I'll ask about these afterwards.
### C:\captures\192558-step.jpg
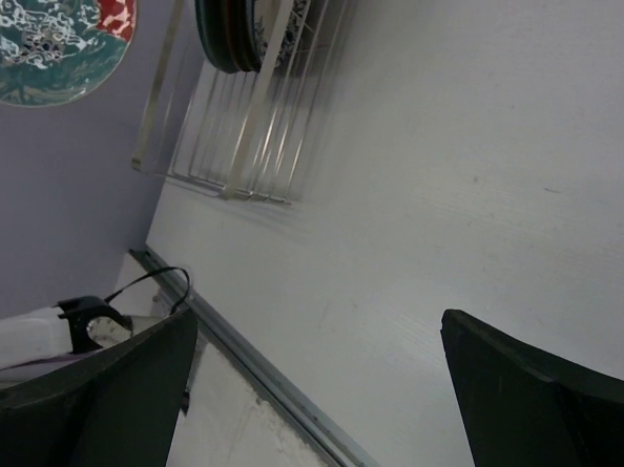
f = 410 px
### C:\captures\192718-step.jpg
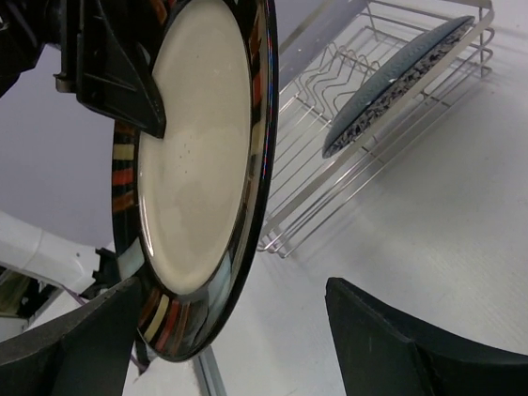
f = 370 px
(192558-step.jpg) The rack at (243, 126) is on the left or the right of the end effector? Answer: From what I can see, left.
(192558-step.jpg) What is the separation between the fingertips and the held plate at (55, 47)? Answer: 16.4 in away.
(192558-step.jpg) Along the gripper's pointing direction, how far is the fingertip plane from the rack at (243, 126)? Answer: Approximately 11.6 in.
